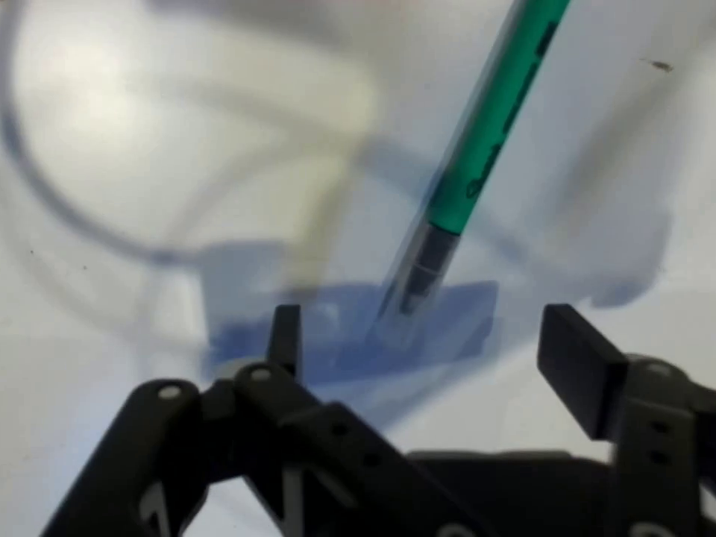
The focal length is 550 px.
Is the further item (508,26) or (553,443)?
(553,443)

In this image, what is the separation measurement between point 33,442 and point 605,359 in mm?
171

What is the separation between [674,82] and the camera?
0.563 ft

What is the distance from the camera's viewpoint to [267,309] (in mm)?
171

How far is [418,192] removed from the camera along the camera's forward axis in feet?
0.55

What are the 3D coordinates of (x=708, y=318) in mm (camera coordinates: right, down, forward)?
(130, 18, 213)

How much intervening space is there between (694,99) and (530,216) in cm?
6.0

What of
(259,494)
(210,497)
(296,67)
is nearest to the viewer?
(259,494)

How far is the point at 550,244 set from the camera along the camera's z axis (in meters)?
0.18

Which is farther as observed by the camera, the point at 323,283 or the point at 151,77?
the point at 323,283

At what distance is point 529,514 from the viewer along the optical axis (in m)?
0.09

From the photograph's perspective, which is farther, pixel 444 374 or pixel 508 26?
pixel 444 374

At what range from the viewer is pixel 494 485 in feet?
0.30

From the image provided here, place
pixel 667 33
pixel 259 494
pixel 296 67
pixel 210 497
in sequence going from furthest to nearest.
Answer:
pixel 210 497 > pixel 667 33 > pixel 296 67 > pixel 259 494

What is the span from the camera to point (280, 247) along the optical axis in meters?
0.16

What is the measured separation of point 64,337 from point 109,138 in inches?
2.45

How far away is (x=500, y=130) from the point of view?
154mm

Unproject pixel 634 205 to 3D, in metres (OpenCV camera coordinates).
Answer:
(0.090, -0.021, 0.186)

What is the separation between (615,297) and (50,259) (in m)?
0.18

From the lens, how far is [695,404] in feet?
0.40

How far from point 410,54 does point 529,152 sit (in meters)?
0.05

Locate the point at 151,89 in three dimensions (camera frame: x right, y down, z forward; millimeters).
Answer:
(-54, -46, 139)

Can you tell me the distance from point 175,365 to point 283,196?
0.07 m
